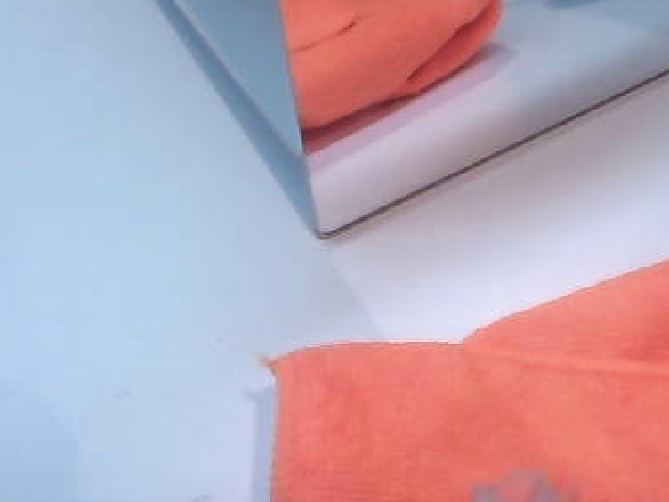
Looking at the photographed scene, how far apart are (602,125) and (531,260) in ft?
0.233

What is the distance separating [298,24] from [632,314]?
0.394ft

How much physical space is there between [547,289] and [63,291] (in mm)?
154

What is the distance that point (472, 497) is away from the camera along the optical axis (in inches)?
6.94

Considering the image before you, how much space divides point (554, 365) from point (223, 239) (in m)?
0.119

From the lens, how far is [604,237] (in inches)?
10.97

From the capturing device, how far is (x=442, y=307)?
0.860ft

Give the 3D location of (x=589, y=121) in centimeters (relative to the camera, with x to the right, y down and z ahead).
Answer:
(9.9, -5.0, 30.5)

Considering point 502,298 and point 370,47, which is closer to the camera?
point 370,47

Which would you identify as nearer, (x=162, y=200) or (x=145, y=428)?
(x=145, y=428)

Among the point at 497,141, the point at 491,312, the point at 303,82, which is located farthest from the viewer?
the point at 497,141

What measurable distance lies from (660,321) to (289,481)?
113 mm

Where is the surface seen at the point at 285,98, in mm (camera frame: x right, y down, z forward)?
(-14, -44, 235)

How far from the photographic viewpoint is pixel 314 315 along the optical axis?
0.259 metres

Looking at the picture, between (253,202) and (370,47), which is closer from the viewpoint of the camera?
(370,47)

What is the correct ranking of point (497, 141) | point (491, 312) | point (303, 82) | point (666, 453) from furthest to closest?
1. point (497, 141)
2. point (491, 312)
3. point (303, 82)
4. point (666, 453)

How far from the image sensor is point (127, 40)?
312mm

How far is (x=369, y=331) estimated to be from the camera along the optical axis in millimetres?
257

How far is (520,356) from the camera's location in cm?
20.6

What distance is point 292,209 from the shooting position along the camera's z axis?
279 mm

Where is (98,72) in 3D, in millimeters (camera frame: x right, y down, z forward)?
(-84, -65, 303)

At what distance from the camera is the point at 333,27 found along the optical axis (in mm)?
218

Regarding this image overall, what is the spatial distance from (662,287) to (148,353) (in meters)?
0.153
